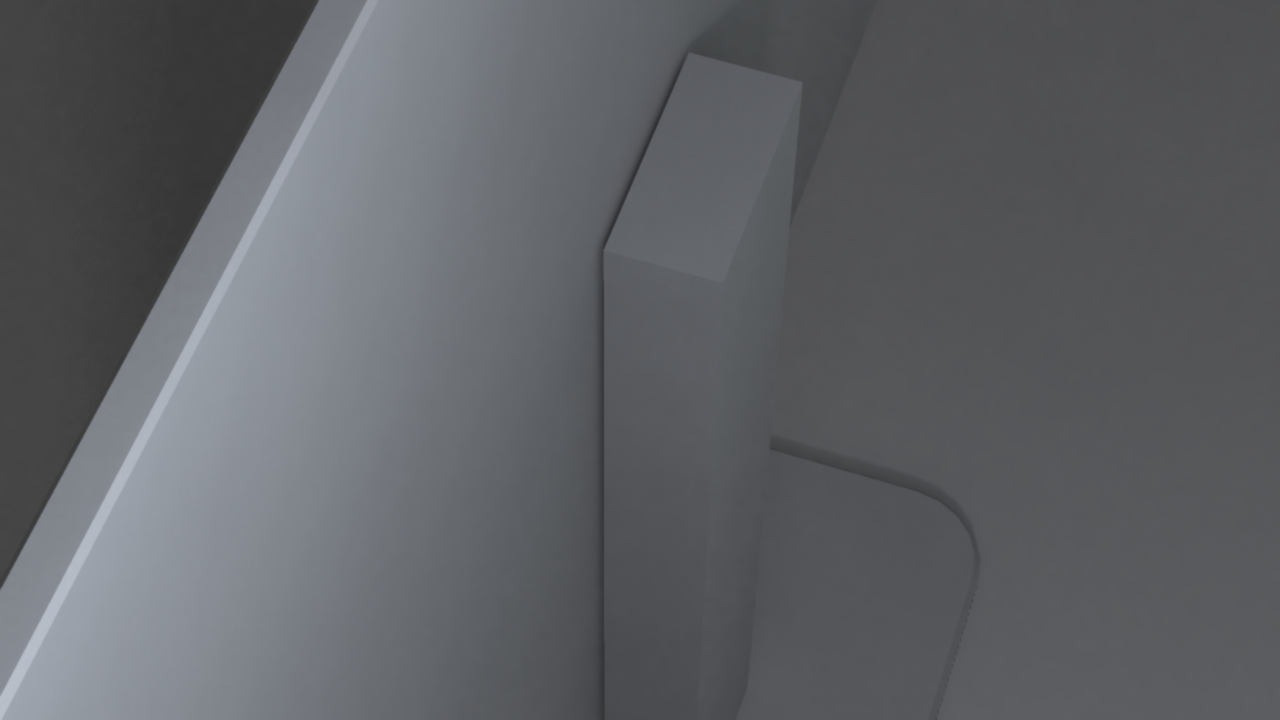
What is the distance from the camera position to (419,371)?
17.18 inches

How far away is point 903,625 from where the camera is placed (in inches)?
31.67

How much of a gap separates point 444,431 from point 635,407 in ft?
0.419

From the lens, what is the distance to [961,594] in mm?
810

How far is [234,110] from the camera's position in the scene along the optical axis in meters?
0.926

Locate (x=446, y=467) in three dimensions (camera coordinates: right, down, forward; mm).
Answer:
(-34, 19, 472)

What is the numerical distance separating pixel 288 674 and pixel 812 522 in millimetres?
427

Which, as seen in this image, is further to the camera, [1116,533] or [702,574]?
[1116,533]

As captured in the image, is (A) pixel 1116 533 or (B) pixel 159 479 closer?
(B) pixel 159 479

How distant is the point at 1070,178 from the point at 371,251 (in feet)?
1.819

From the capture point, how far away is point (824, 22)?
76.3 cm

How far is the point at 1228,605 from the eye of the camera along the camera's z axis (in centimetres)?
82.1

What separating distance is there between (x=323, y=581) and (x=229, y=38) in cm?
55.7

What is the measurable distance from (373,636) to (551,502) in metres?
0.121

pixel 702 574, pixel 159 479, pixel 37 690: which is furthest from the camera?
pixel 702 574

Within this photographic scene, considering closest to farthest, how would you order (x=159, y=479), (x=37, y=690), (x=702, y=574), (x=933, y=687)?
(x=37, y=690) → (x=159, y=479) → (x=702, y=574) → (x=933, y=687)

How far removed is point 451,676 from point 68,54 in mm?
476

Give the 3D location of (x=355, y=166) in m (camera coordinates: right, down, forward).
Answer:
(-0.039, -0.026, 0.373)

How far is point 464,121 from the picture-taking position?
0.421m

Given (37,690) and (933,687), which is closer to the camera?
(37,690)

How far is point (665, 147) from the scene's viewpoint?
1.836ft

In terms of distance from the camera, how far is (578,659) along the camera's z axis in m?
0.658

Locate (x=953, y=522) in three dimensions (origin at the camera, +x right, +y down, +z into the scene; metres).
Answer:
(0.095, 0.049, 0.825)
